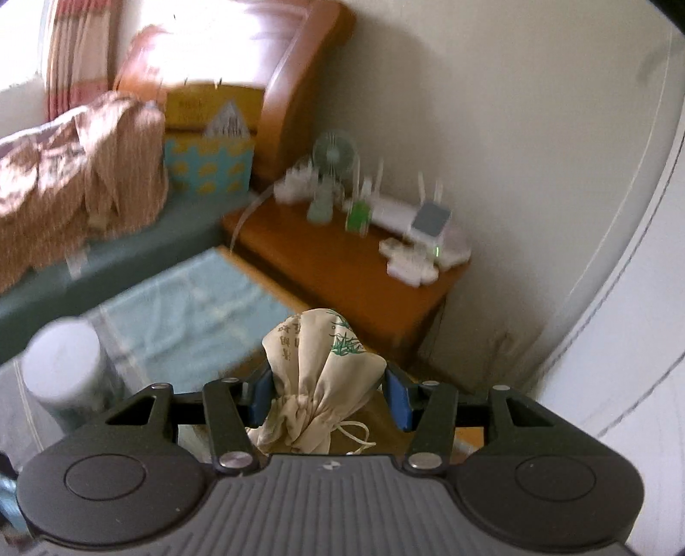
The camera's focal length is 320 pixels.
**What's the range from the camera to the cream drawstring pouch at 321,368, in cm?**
Its depth is about 12.3 centimeters.

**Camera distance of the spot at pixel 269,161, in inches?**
The depth is 31.1 inches.

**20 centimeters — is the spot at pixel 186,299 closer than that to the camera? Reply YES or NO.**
NO.

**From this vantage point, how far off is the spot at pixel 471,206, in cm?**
74.4 centimeters.

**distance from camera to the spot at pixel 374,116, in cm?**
The spot at pixel 374,116 sits about 79.3 centimeters away.

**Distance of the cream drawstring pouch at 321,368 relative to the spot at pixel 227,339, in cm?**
Somewhere around 26.8 centimeters.

